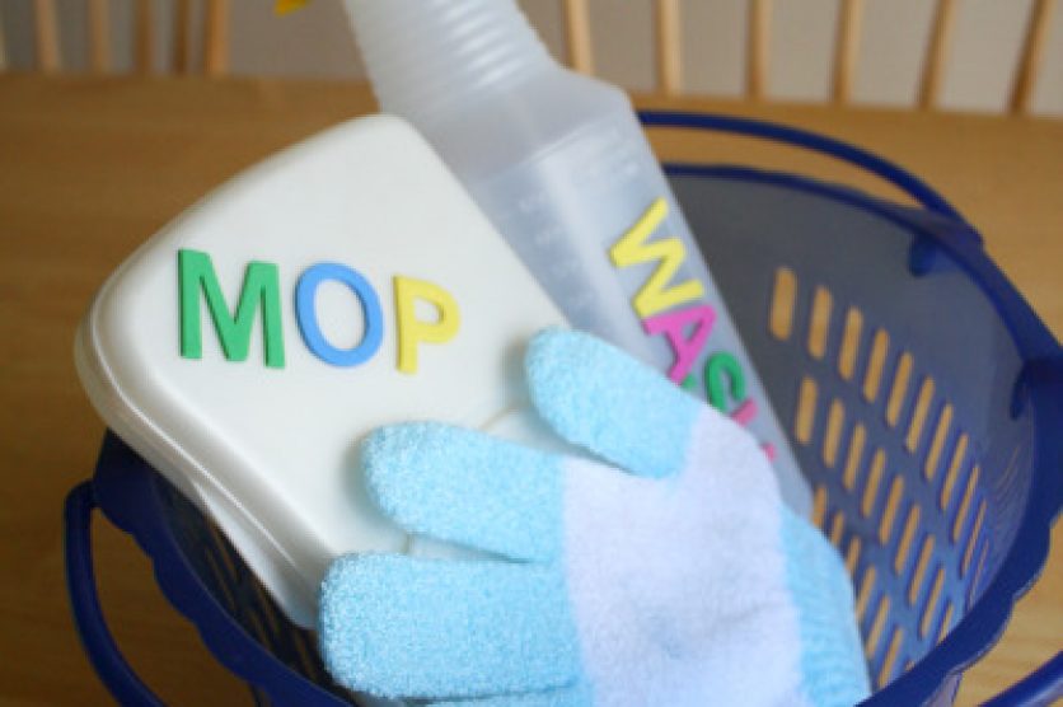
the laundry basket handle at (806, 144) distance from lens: 69.3 centimetres
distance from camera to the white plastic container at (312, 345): 55.1 centimetres
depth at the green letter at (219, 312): 53.5 centimetres
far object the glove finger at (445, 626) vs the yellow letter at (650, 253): the yellow letter
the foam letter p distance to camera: 57.8 centimetres
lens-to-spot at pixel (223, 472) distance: 52.3 centimetres
